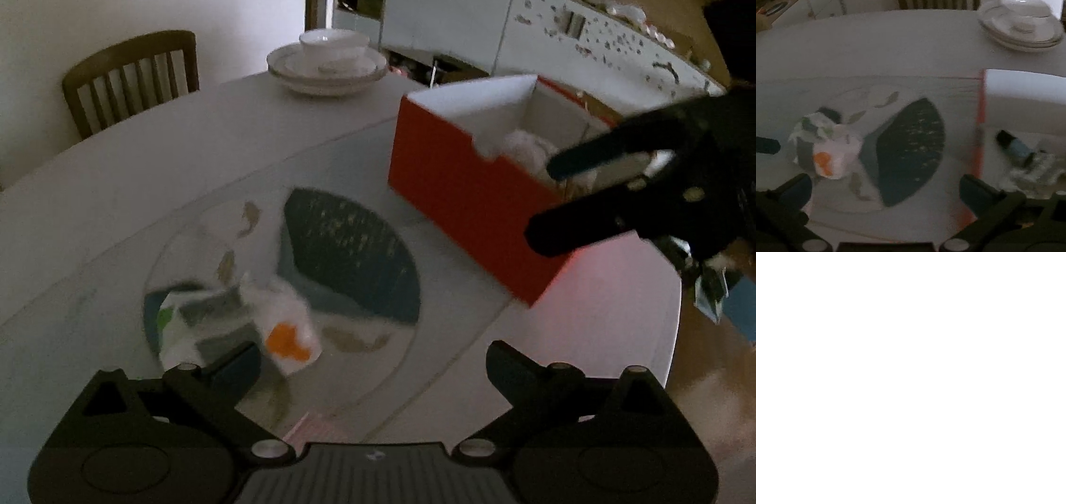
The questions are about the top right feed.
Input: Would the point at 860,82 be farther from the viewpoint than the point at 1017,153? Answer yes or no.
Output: Yes.
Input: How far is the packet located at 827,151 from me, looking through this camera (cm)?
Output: 30.2 centimetres.
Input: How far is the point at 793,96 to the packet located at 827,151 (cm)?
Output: 24.1 centimetres.
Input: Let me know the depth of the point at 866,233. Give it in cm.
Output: 29.0 centimetres.
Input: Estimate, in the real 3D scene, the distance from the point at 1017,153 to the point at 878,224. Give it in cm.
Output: 20.3 centimetres.
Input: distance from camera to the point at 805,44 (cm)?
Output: 61.3 centimetres.
